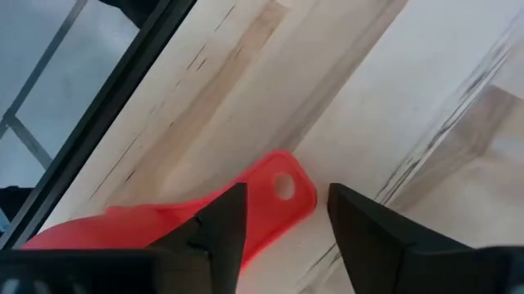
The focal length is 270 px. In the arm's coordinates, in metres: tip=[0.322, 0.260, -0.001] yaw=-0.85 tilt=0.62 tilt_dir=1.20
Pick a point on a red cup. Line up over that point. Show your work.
Red cup: at (171, 216)
Going straight down, the gripper lands at: (294, 192)
Gap right in the picture ≈ -0.059 m
Gap up in the picture ≈ -0.011 m
Picture right, in the arm's axes = (cos(yaw), sin(yaw)) = (cos(-0.85), sin(-0.85)) = (0.660, -0.751)
Picture up, in the arm's axes = (-sin(yaw), cos(yaw)) = (0.751, 0.660)
Move = gap right · picture right + gap up · picture up = -0.059 · (0.660, -0.751) + (-0.011) · (0.751, 0.660) = (-0.047, 0.037) m
Target = tip + move = (0.322, 0.260) + (-0.047, 0.037) = (0.275, 0.297) m
Length of the move = √((-0.047)² + 0.037²) = 0.060 m
Already lined up (within 0.02 m)? 0.060 ≥ 0.02, so no
